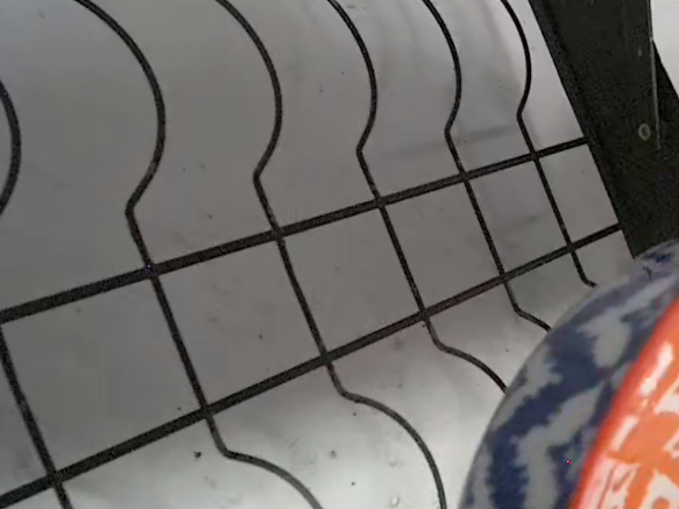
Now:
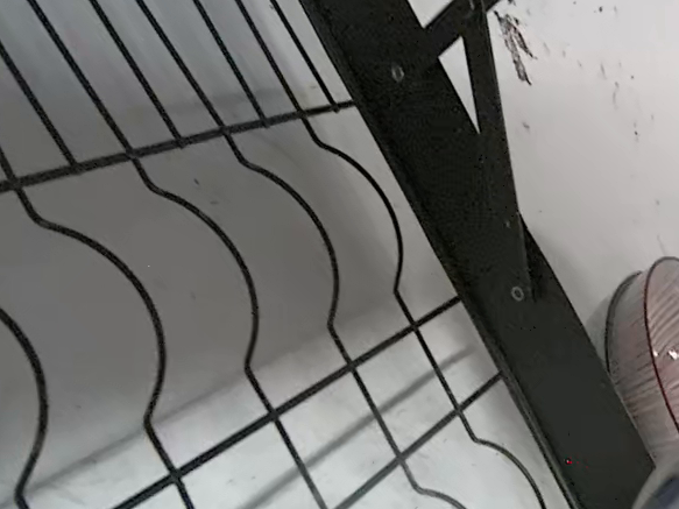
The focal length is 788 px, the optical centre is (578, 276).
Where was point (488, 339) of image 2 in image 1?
[611, 189]
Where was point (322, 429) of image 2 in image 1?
[427, 229]
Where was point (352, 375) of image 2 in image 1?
[464, 186]
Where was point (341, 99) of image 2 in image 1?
out of view
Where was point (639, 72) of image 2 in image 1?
out of view
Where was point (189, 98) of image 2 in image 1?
out of view
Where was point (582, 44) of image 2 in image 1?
out of view
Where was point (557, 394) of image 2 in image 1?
hidden
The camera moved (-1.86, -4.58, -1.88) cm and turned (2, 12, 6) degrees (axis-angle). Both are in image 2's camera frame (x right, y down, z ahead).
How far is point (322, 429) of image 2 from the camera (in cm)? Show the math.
In image 1: (427, 229)
Lens distortion: small, but non-square pixels can throw off triangulation
Depth ≈ 27.4 cm
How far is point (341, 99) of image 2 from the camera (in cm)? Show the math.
In image 1: out of view, so can't triangulate
Depth ≈ 33.3 cm
